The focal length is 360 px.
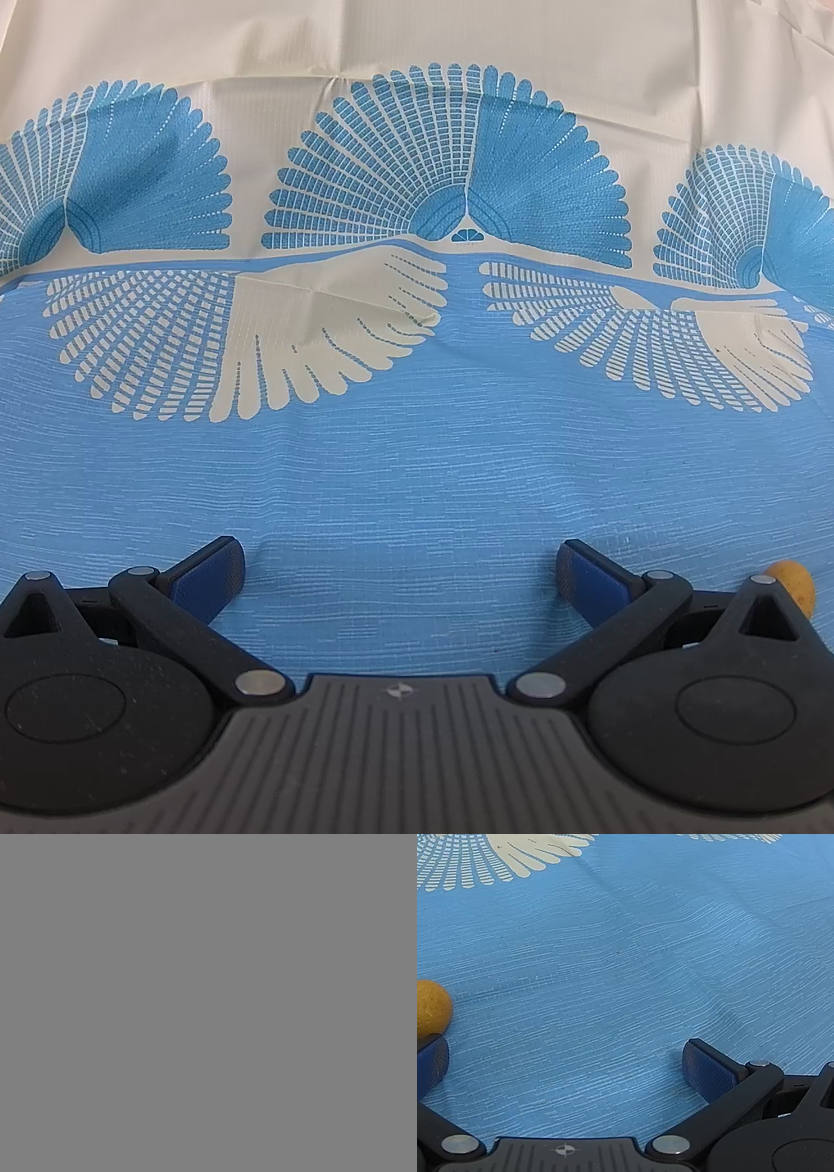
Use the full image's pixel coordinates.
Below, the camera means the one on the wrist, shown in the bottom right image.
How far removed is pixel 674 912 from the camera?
22.1 cm

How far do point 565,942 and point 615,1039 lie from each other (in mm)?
68

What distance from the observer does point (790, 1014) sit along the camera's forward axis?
0.550 feet

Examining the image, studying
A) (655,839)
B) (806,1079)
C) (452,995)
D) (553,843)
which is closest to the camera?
(806,1079)

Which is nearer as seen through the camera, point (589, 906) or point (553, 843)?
point (589, 906)

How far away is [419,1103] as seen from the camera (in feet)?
0.217

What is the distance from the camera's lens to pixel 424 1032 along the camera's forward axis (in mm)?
130

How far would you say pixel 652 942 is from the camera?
19.6 centimetres

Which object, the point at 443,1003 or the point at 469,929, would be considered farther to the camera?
the point at 469,929

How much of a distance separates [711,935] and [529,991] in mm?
112

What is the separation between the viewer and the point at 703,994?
172 millimetres

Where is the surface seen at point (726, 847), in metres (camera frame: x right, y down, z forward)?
(0.103, -0.146, 0.315)

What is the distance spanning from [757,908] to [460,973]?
0.200 meters

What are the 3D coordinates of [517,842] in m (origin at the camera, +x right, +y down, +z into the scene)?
(-0.088, -0.133, 0.267)

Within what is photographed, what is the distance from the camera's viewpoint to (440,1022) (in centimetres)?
13.4

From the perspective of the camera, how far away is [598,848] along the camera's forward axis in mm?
271

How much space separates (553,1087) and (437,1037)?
4.7 cm
